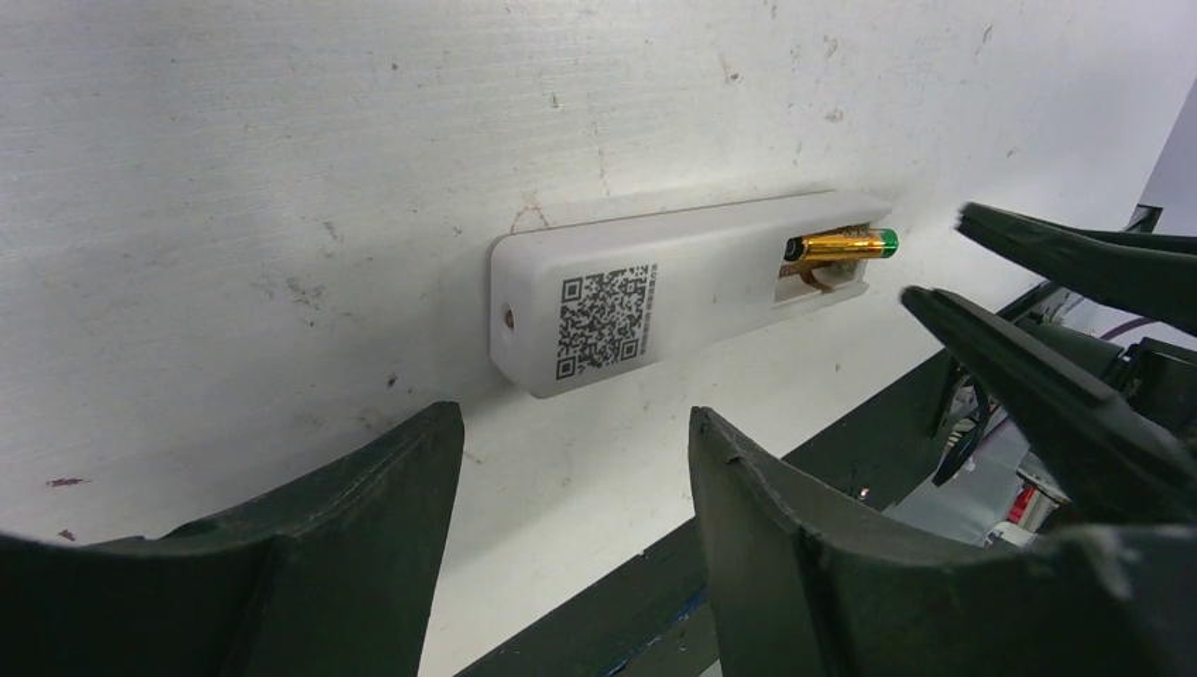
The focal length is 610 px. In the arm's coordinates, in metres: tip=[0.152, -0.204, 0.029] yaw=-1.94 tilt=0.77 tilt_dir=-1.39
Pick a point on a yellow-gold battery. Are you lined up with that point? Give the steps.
Yellow-gold battery: at (850, 246)
Where the gripper would land if lowered vertically: (522, 375)
Offset right in the picture ≈ 0.105 m
Offset up in the picture ≈ 0.021 m
Picture right, in the arm's axes = (cos(yaw), sin(yaw)) = (cos(-1.94), sin(-1.94)) = (-0.361, -0.933)
Picture up, in the arm's axes = (-sin(yaw), cos(yaw)) = (0.933, -0.361)
Move = offset right × picture right + offset up × picture up = 0.105 × (-0.361, -0.933) + 0.021 × (0.933, -0.361) = (-0.018, -0.106) m
New position = tip + move = (0.152, -0.204) + (-0.018, -0.106) = (0.134, -0.310) m
Distance to move = √((-0.018)² + (-0.106)²) = 0.108 m
Lined up (within 0.02 m)? 0.108 ≥ 0.02, so no
